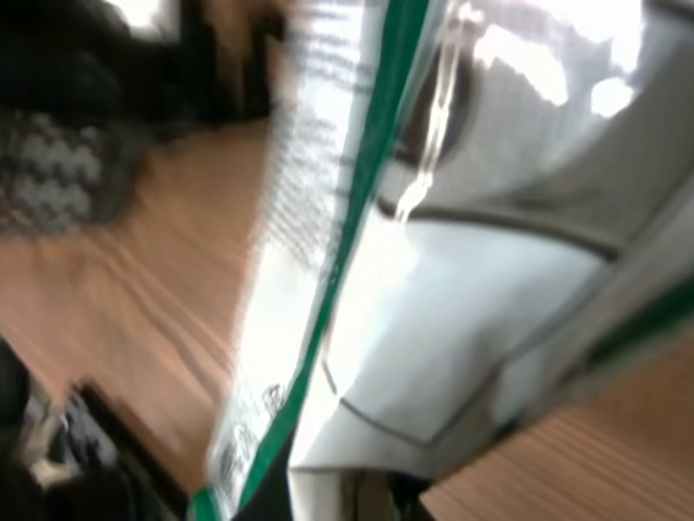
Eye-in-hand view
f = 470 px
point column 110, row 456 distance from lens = 43 cm
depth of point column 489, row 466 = 27 cm
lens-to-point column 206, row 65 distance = 23 cm
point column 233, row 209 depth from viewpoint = 40 cm
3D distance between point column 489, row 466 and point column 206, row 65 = 26 cm
